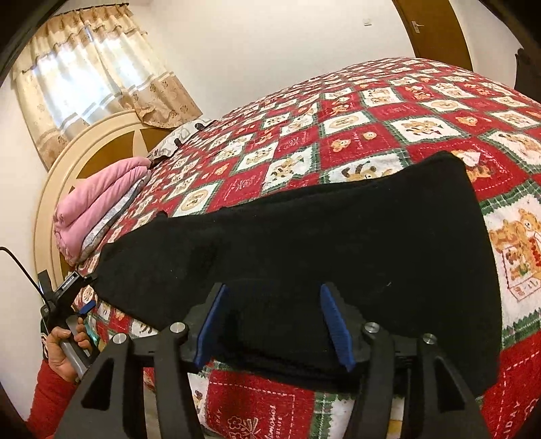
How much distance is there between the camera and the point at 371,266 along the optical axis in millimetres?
108

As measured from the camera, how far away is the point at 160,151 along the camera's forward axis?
3.313 feet

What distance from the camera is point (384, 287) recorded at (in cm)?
9.8

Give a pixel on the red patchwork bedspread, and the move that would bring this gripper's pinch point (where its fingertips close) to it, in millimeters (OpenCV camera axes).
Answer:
(372, 129), offset (130, -172, 97)

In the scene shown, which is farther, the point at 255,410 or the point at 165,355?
the point at 255,410

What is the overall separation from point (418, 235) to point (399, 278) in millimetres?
29

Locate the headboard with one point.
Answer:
[50, 182]

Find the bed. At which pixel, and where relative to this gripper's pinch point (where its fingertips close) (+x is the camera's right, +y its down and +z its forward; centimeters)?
(388, 110), offset (18.5, -23.1, 12.4)

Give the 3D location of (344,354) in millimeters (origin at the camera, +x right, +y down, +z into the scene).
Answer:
(27, 46, 65)

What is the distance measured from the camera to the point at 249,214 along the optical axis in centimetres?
18.5

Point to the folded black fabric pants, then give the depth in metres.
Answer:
[303,243], 0.140 metres

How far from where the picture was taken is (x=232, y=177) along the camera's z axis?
33.7cm

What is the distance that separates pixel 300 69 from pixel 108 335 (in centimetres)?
232.9

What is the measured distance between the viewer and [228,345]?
0.121 meters

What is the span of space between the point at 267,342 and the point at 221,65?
2327 millimetres

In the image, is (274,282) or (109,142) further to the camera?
(109,142)

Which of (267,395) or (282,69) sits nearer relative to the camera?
(267,395)

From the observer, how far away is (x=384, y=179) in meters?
0.137

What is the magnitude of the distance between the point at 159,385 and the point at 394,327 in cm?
10.2

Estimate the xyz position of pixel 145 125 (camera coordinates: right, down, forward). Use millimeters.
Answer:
(-953, -804, 1190)

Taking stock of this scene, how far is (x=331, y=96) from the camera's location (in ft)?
1.463
